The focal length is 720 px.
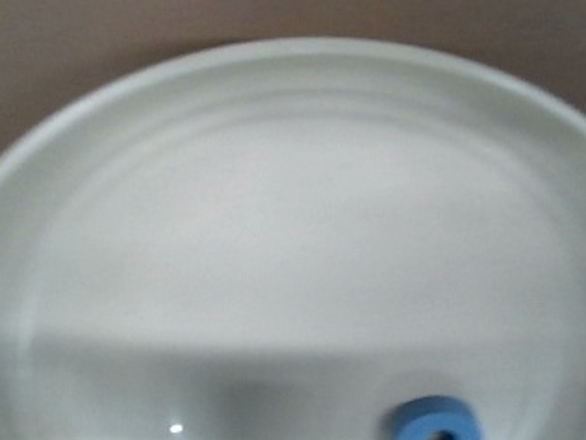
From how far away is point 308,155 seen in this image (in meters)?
0.166

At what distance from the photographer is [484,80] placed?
5.32 inches

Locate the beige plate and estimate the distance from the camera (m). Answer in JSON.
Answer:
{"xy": [269, 162], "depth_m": 0.167}

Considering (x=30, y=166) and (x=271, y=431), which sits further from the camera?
(x=271, y=431)

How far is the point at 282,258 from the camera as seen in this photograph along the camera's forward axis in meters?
0.178

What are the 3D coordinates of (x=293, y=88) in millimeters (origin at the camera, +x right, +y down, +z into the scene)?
(0, -28, 153)

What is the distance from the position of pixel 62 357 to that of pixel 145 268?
0.035m

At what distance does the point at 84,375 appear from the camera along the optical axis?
0.629 ft

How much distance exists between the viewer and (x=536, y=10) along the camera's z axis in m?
0.158

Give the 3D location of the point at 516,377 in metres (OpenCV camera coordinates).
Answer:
(0.061, 0.043, 0.192)

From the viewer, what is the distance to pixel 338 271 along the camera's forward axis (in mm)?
180

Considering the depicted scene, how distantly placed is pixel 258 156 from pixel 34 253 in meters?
0.059

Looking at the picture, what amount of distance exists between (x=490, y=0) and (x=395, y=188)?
0.151 feet

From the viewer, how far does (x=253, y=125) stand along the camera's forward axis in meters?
0.161

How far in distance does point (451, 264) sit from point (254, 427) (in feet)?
0.237

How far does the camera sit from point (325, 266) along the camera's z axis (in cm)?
17.9

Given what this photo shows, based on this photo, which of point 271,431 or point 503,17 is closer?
point 503,17
